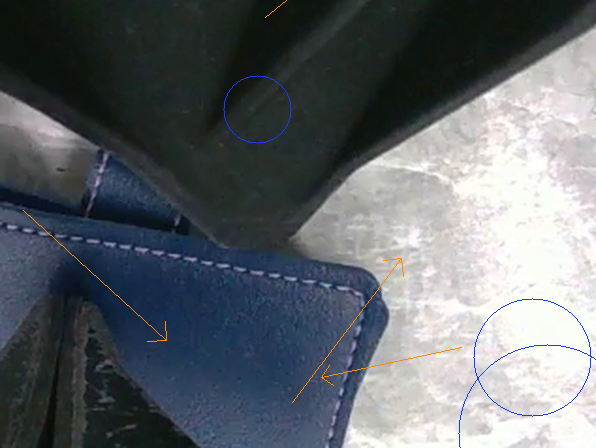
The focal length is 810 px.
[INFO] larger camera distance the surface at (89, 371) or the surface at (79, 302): The surface at (79, 302)
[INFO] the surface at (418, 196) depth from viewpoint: 0.17 m
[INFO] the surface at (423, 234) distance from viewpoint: 0.17 m
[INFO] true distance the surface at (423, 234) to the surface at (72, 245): 0.07 m
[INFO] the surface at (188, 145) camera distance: 0.11 m
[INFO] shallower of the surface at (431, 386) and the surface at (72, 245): The surface at (72, 245)
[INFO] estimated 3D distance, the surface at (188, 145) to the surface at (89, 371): 0.03 m
